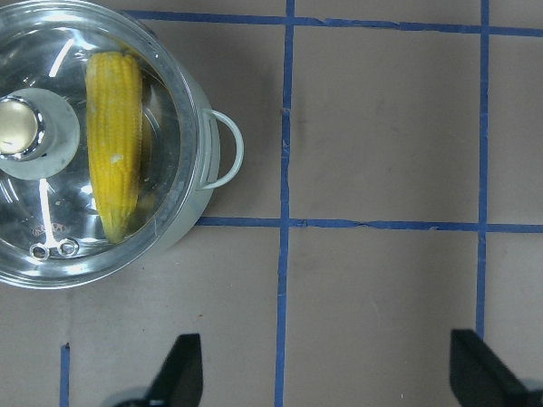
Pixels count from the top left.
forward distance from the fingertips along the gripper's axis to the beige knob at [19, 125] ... 14.3 cm
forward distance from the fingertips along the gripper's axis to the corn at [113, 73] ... 24.7 cm
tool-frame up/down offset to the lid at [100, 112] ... 10.8 cm up
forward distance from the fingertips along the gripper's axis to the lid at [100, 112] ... 24.5 cm
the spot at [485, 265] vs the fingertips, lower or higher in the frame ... higher
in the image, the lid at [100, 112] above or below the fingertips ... above
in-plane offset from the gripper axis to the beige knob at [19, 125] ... 20.4 cm to the left / 9.1 cm up
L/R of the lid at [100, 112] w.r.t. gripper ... left
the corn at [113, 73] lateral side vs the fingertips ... left
